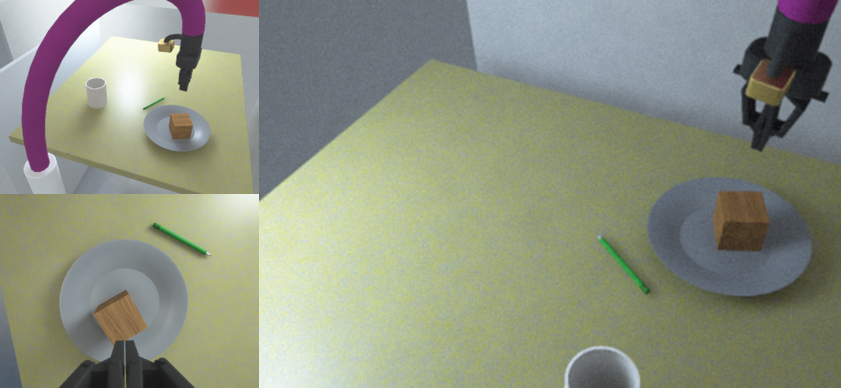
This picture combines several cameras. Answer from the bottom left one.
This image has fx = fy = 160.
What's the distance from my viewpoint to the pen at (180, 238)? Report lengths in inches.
approximately 11.3 inches
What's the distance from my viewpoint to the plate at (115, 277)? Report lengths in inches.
approximately 11.4 inches
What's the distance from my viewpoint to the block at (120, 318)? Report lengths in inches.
approximately 9.4 inches
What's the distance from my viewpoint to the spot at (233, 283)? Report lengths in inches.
approximately 12.4 inches
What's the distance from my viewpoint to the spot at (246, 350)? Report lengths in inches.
approximately 13.2 inches
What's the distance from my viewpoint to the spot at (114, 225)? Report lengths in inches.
approximately 11.1 inches
